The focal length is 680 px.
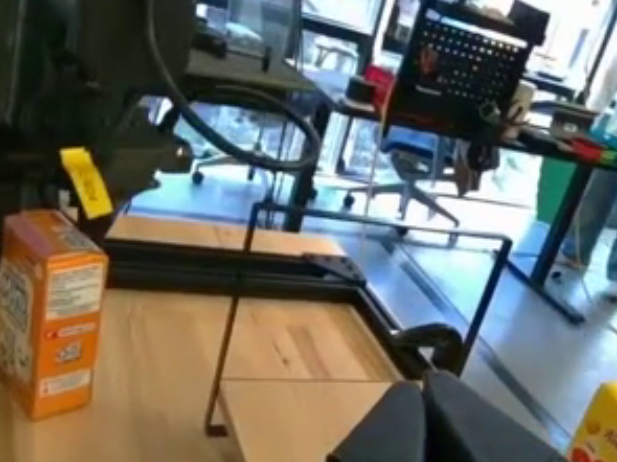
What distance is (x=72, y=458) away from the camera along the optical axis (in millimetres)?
443

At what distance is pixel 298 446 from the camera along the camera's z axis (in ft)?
1.428

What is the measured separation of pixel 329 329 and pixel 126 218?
0.930ft

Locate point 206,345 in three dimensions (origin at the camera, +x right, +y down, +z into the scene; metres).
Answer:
(-0.090, 0.103, 0.608)

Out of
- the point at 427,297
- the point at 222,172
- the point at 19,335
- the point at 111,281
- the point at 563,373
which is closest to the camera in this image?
the point at 19,335

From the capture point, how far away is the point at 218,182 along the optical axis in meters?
3.463

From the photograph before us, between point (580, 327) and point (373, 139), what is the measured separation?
1.379 meters

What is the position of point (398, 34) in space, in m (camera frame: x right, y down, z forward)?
(0.494, -1.059, 3.734)

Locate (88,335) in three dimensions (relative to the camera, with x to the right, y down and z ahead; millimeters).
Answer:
(-148, 72, 468)

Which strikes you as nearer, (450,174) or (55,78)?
(55,78)

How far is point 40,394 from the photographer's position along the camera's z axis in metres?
0.461

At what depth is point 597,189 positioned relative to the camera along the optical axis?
11.245ft

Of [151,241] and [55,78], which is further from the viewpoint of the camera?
[151,241]

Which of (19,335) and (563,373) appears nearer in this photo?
(19,335)

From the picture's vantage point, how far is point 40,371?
0.454 metres

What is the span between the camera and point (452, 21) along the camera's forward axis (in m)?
2.333

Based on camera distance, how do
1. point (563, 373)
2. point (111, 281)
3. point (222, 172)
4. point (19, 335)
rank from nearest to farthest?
point (19, 335)
point (111, 281)
point (563, 373)
point (222, 172)

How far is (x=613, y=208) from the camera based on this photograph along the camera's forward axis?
3.507 meters

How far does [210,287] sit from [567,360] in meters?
2.347

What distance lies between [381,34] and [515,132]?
1.269 metres

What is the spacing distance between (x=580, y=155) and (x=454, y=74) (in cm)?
81.2

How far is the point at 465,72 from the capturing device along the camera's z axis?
2428mm

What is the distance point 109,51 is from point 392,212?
10.740 feet
